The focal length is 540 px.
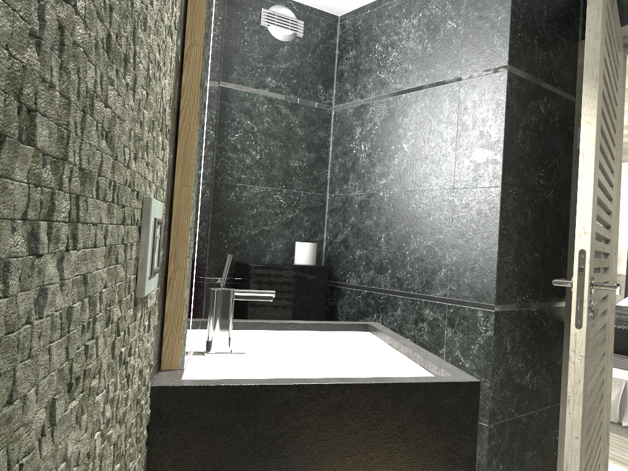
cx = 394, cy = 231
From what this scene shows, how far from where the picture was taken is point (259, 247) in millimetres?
3199

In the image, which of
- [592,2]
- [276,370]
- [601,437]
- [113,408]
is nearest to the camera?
[113,408]

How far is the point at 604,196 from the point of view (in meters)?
2.18

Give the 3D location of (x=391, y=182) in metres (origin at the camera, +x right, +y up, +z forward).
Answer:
(-0.02, 0.28, 3.03)

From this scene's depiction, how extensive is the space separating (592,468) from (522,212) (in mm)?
1157

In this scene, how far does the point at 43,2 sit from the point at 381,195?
2.78 meters

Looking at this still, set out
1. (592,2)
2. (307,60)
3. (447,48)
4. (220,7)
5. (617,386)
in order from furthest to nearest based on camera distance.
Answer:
(617,386) → (307,60) → (447,48) → (592,2) → (220,7)

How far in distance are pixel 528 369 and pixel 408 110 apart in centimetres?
152

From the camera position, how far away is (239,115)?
10.2 ft

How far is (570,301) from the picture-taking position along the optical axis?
2.89 metres

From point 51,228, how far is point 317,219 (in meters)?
3.10

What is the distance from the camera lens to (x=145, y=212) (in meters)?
0.68

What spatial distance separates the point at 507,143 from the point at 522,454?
5.01 feet

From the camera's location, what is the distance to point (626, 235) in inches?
289

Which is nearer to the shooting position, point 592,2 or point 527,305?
point 592,2

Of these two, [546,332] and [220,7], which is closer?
[220,7]

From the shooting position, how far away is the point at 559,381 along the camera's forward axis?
2891 millimetres

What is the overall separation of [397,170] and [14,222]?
2742 millimetres

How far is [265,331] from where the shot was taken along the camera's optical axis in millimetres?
1690

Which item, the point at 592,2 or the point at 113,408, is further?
the point at 592,2

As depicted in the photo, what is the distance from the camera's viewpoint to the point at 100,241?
18.4 inches

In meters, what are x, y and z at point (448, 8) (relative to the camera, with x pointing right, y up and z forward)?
(0.28, 1.17, 2.81)

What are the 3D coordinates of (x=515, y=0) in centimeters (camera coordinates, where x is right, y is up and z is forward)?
(57, 110, 254)
